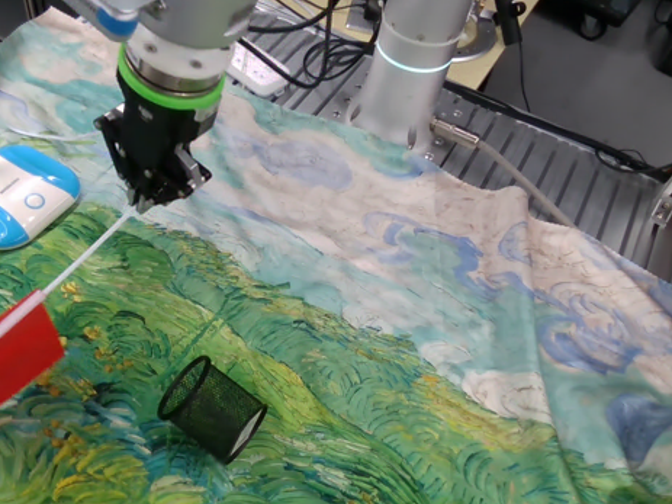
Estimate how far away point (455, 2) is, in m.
0.929
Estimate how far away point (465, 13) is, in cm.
96.2
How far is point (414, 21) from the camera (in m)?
0.958
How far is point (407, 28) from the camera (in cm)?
97.1
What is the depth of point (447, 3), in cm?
92.9
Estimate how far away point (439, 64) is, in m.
1.016
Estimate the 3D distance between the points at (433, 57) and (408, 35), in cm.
5.3
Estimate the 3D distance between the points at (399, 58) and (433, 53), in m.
0.051
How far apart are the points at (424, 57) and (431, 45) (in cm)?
2.2
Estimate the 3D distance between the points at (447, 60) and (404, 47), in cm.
7.9
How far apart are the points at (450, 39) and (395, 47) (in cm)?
8.2
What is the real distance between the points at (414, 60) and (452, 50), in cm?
6.2
